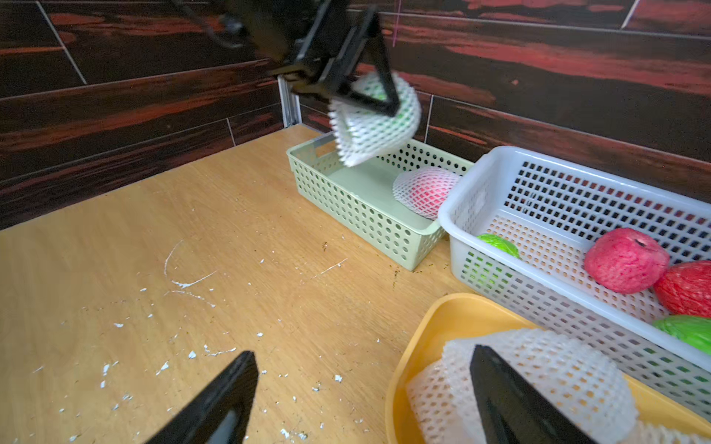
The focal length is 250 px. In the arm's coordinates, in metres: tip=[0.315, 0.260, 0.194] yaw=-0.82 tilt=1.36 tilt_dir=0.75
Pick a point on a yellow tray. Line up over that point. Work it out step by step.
Yellow tray: at (423, 326)
Spot straight below the gripper: below the picture
Error right in the picture ~ 0.062 m
Error up in the picture ~ 0.081 m
Picture right, in the arm's axes = (cos(yaw), sin(yaw)) = (cos(-0.82), sin(-0.82)) = (0.682, -0.731)
Picture up, in the arm's axes = (-sin(yaw), cos(yaw)) = (0.731, 0.682)
Move = error right * picture right + error up * picture up = 0.062 * (0.682, -0.731) + 0.081 * (0.731, 0.682) = (0.101, 0.010) m
New position = tip + move = (0.315, 0.260) + (0.101, 0.010) = (0.416, 0.270) m
Distance to move = sqrt(0.101**2 + 0.010**2) = 0.101 m
Lined up to begin with (within 0.02 m)? 0.101 >= 0.02, so no
